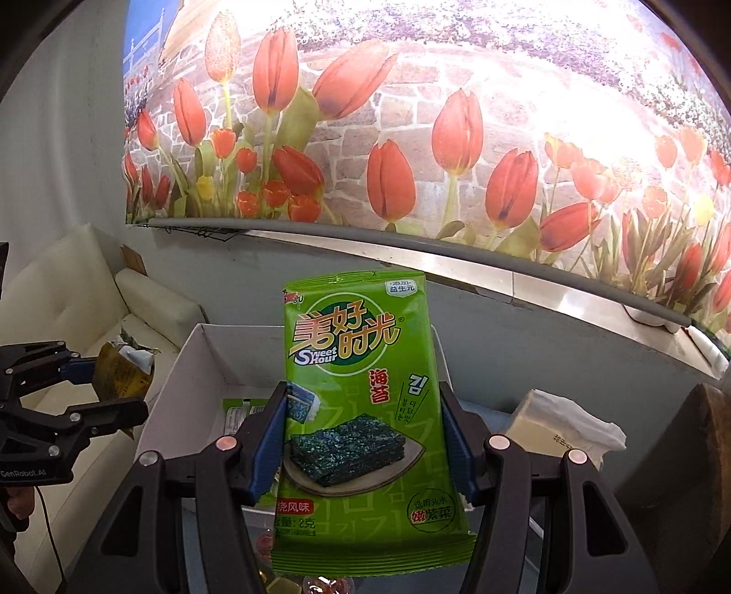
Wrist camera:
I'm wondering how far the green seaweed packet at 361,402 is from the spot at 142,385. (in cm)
Approximately 13.1 cm.
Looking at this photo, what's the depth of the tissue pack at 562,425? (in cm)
Close to 20.0 cm.
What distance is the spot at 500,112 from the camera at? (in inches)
About 8.2 in from the camera.
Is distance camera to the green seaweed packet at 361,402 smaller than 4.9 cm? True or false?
False.
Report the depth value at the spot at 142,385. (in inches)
It's about 5.0 in away.
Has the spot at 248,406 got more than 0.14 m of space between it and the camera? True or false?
True.
